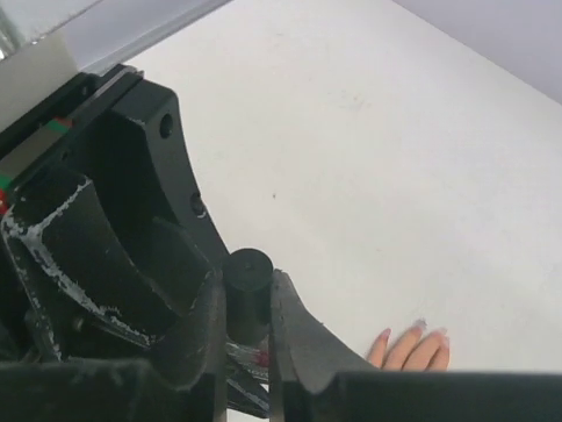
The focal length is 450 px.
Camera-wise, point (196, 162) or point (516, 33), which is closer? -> Point (196, 162).
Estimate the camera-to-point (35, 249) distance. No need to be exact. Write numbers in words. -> Ten centimetres.
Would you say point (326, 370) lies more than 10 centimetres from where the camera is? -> No.
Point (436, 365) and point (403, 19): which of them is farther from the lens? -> Point (403, 19).
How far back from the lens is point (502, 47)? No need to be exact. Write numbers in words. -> Seventy centimetres.
